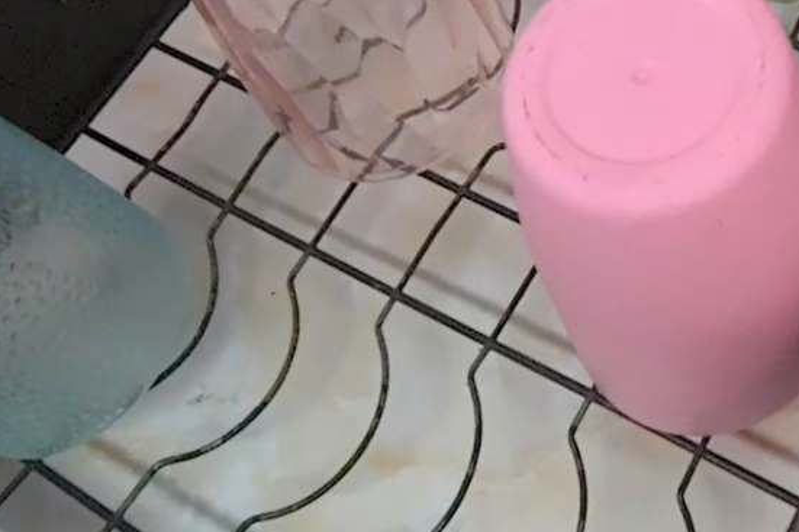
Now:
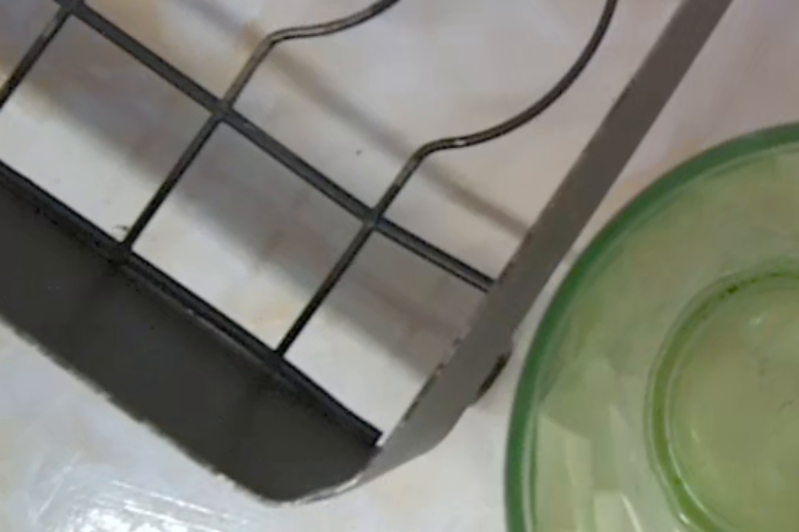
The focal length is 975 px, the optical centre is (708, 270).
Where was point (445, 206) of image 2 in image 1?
out of view
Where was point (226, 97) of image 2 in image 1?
out of view
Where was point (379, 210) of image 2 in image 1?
out of view
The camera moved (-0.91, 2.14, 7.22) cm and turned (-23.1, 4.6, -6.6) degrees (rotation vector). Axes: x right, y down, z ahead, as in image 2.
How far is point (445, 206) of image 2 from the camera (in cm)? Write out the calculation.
Same point in image 1: out of view, so can't triangulate
Depth by eye ≈ 21.0 cm
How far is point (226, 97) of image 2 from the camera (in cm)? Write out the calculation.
Same point in image 1: out of view, so can't triangulate
Depth by eye ≈ 20.8 cm
